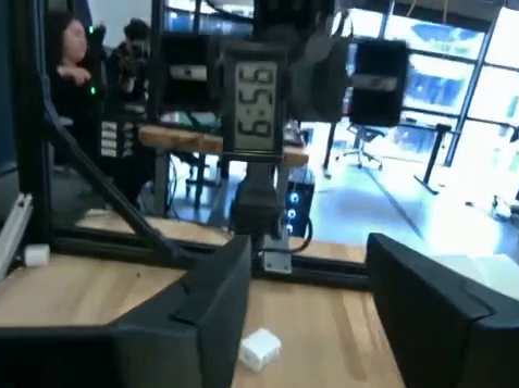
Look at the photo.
Input: Tell me how far the end effector's fingertips are from the small white cube. Give it in mm.
Output: 389
